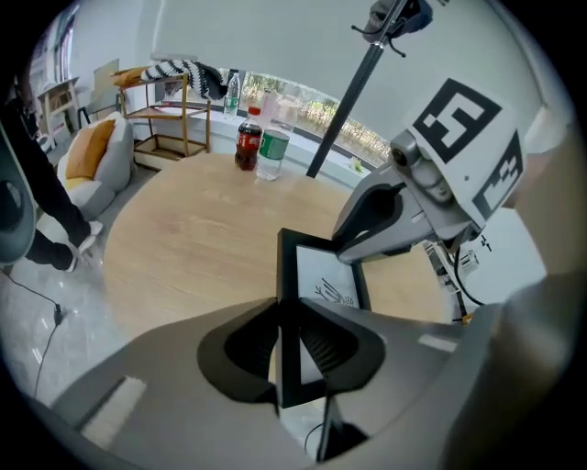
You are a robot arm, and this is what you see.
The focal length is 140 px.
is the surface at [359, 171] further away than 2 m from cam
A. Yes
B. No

B. No

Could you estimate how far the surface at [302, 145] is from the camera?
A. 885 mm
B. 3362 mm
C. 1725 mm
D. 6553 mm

A. 885 mm

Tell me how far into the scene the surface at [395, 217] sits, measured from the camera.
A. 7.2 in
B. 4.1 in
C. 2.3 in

B. 4.1 in

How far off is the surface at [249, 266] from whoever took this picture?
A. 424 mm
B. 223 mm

B. 223 mm

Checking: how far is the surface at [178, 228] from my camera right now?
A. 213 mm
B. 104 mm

A. 213 mm

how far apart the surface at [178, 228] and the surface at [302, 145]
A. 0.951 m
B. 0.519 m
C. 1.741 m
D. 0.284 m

A. 0.951 m

